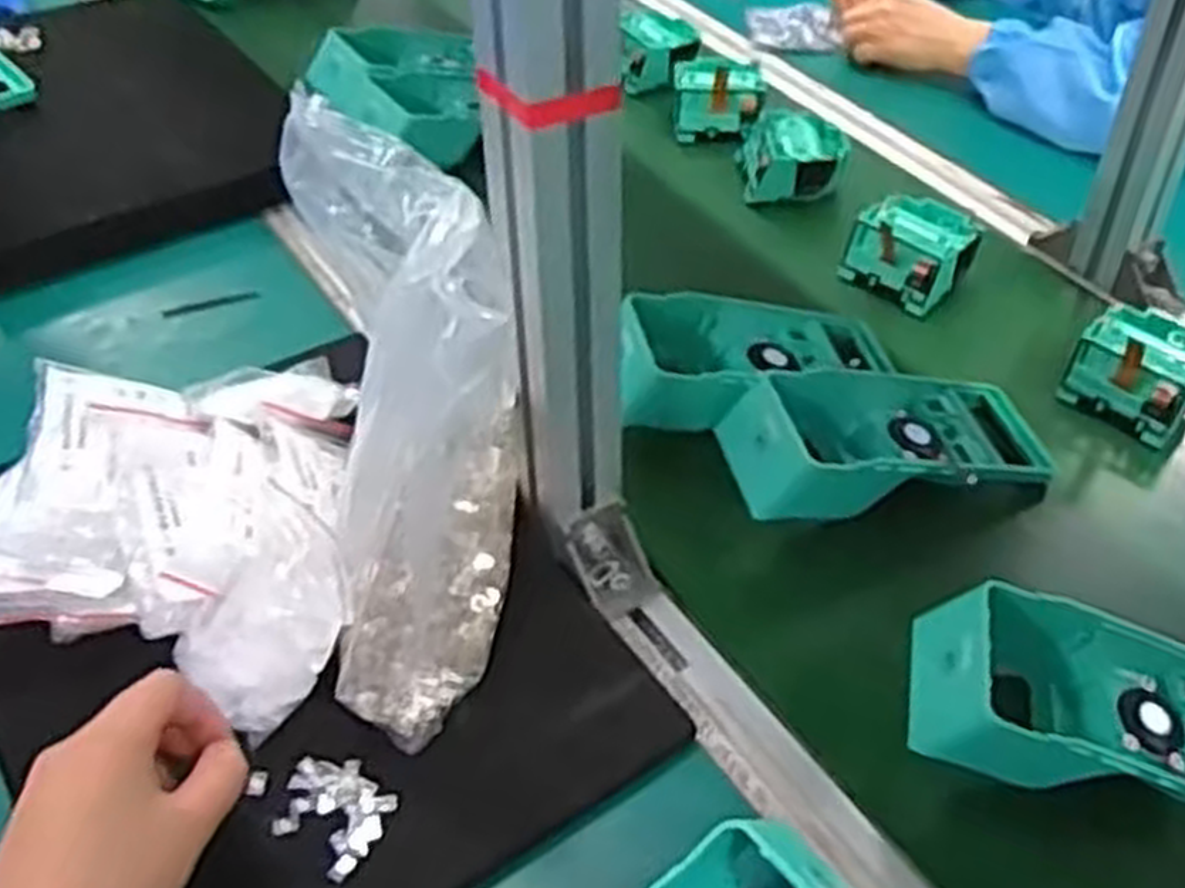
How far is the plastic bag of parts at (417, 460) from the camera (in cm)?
48.8
